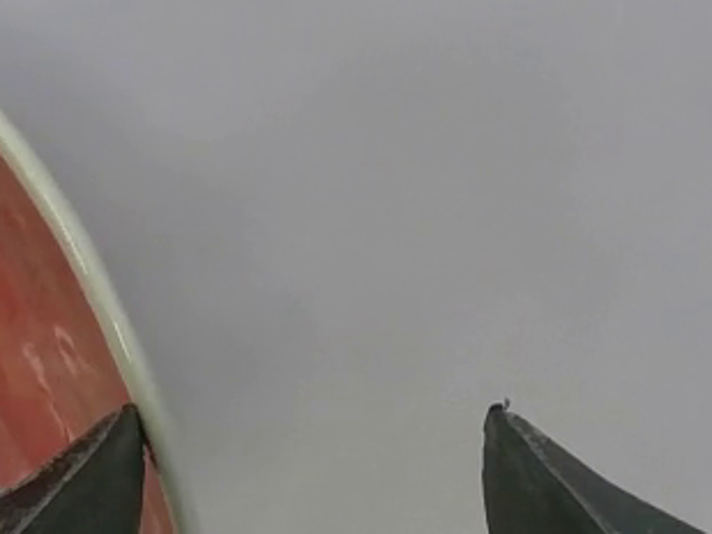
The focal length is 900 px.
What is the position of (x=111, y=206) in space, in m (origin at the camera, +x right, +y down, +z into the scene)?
(-0.063, -0.016, 0.230)

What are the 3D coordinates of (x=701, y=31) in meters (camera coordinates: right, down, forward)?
(0.059, -0.040, 0.158)

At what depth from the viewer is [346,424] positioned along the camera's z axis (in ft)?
0.878

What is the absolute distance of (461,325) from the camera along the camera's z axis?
22.5 cm

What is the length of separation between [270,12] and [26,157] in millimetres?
62

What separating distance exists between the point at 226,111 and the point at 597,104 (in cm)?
7.8

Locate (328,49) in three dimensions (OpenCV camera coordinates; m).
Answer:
(-0.006, -0.043, 0.181)

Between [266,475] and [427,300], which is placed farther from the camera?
[266,475]

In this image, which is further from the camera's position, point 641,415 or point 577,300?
point 641,415

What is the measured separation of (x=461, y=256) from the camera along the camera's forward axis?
0.209 m

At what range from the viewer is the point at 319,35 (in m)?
0.180

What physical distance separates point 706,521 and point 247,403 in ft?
0.447

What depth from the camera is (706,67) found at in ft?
0.533

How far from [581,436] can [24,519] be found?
0.178 m

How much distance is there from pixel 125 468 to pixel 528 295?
0.114m

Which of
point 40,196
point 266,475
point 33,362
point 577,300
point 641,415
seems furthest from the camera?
point 266,475

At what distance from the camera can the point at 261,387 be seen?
26.6cm

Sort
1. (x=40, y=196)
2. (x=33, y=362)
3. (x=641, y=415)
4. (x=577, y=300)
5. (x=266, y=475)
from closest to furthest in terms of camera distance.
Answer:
(x=40, y=196)
(x=33, y=362)
(x=577, y=300)
(x=641, y=415)
(x=266, y=475)

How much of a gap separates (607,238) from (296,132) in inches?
2.77

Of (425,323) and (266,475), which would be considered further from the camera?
(266,475)

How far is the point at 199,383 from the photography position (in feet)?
0.902

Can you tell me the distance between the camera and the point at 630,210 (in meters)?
0.187

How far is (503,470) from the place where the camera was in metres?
0.129
